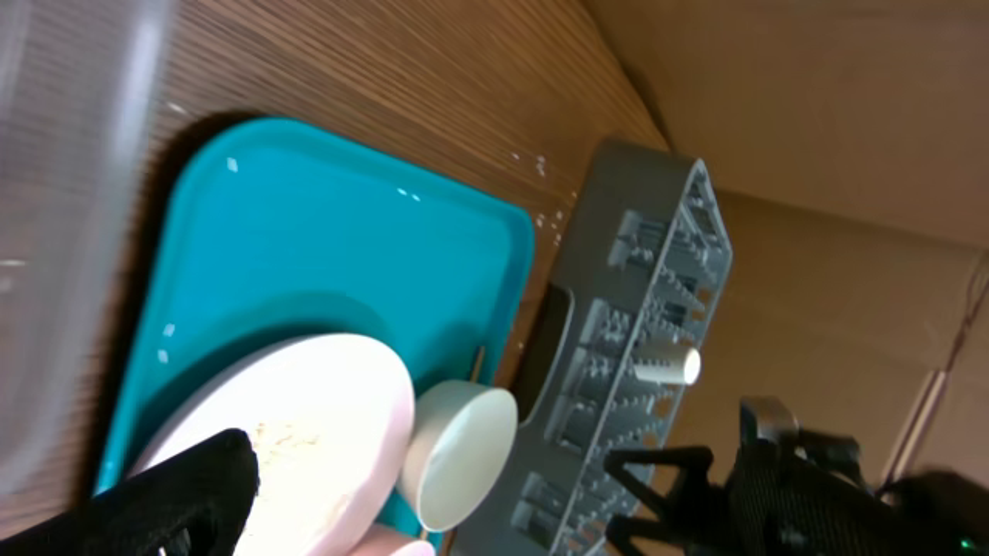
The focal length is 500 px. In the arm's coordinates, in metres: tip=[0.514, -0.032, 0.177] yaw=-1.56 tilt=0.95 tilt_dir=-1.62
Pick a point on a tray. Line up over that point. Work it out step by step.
Tray: pixel (325, 240)
Spot straight below the gripper: (95, 227)
Error right in the picture ≈ 0.097 m
Error up in the picture ≈ -0.039 m
Picture right, in the arm's axes = (cos(yaw), sin(yaw)) = (cos(-1.56), sin(-1.56)) = (0.011, -1.000)
Picture up, in the arm's axes = (-sin(yaw), cos(yaw)) = (1.000, 0.011)
Move = error right × picture right + error up × picture up = 0.097 × (0.011, -1.000) + (-0.039) × (1.000, 0.011) = (-0.038, -0.097) m
New position = tip + move = (0.514, -0.032) + (-0.038, -0.097) = (0.476, -0.129) m
Length of the move = √((-0.038)² + (-0.097)²) = 0.104 m
Lined up before the move (within 0.02 m)? 0.104 ≥ 0.02, so no
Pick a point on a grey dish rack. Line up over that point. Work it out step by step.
Grey dish rack: pixel (640, 271)
Spot straight below the gripper: (95, 227)
Error right in the picture ≈ 0.379 m
Error up in the picture ≈ -0.151 m
Picture right, in the arm's axes = (cos(yaw), sin(yaw)) = (cos(-1.56), sin(-1.56)) = (0.011, -1.000)
Picture up, in the arm's axes = (-sin(yaw), cos(yaw)) = (1.000, 0.011)
Move = error right × picture right + error up × picture up = 0.379 × (0.011, -1.000) + (-0.151) × (1.000, 0.011) = (-0.147, -0.381) m
New position = tip + move = (0.514, -0.032) + (-0.147, -0.381) = (0.367, -0.413) m
Length of the move = √((-0.147)² + (-0.381)²) = 0.408 m
Lined up before the move (within 0.02 m)? 0.408 ≥ 0.02, so no
